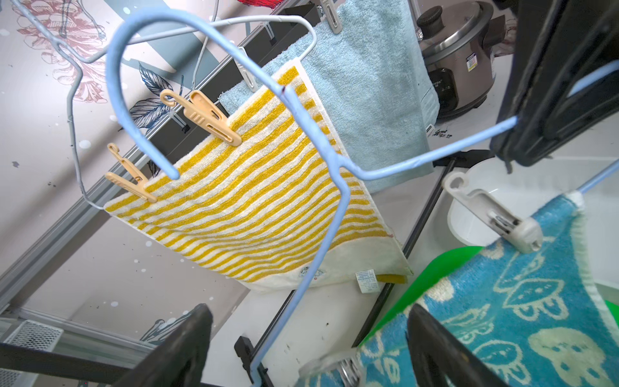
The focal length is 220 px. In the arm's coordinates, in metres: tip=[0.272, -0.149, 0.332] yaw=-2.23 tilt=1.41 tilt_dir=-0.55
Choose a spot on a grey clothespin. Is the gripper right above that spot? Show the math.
Grey clothespin: at (492, 214)
Spot straight below the gripper: (392, 369)
Offset right in the picture ≈ 0.093 m
Offset up in the picture ≈ 0.048 m
Picture right, in the arm's axes = (cos(yaw), sin(yaw)) = (cos(-2.23), sin(-2.23)) = (-0.612, -0.790)
Picture up, in the arm's axes = (-sin(yaw), cos(yaw)) = (0.790, -0.612)
Move = offset right × picture right + offset up × picture up = 0.093 × (-0.612, -0.790) + 0.048 × (0.790, -0.612) = (-0.019, -0.103) m
Goal = tip + move = (0.272, -0.149) + (-0.019, -0.103) = (0.253, -0.252) m
Length of the move = √((-0.019)² + (-0.103)²) = 0.105 m
Lined up (within 0.02 m)? 0.105 ≥ 0.02, so no
